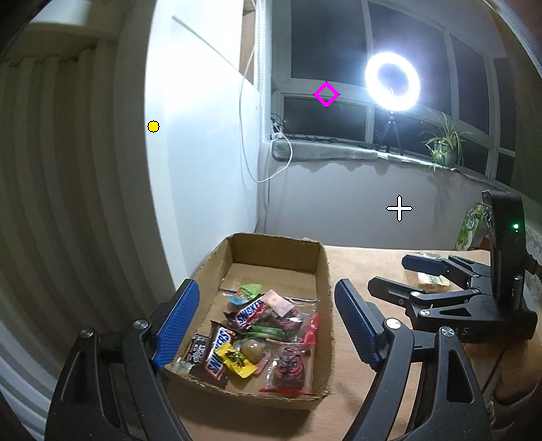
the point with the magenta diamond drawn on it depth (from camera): 1238 millimetres
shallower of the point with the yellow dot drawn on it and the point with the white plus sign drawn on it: the point with the yellow dot drawn on it
